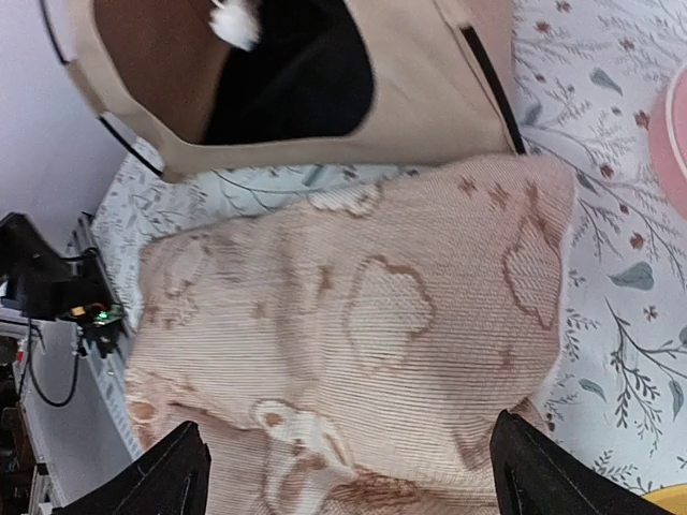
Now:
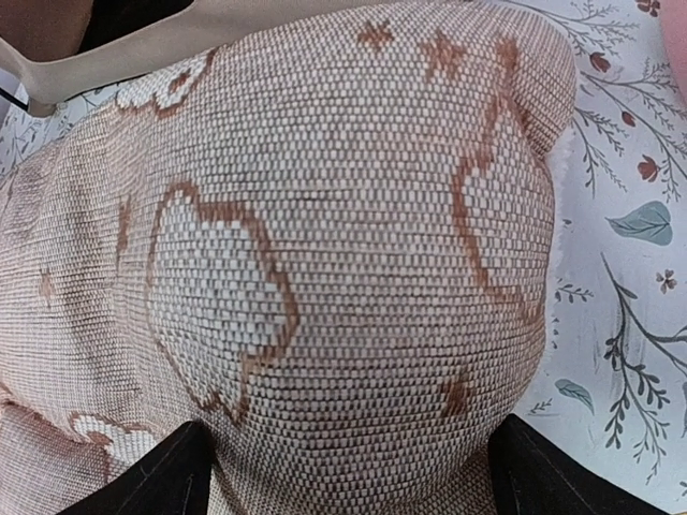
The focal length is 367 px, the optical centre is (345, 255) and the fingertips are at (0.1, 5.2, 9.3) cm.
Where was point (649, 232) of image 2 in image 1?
[638, 282]
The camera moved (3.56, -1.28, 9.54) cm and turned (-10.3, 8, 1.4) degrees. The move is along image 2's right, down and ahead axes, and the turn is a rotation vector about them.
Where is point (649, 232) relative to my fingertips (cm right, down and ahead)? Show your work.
Same point in image 1: (638, 282)
Lens distortion: too large to triangulate
Estimated depth ≈ 11.9 cm
Right of the camera ≈ 13.0 cm
Down from the camera ≈ -1.0 cm
From the fingertips = (right, down, depth) − fingertips = (13.0, -1.0, 11.9) − (0.1, 5.2, 9.3) = (12.9, -6.2, 2.6) cm
Between the fingers? no
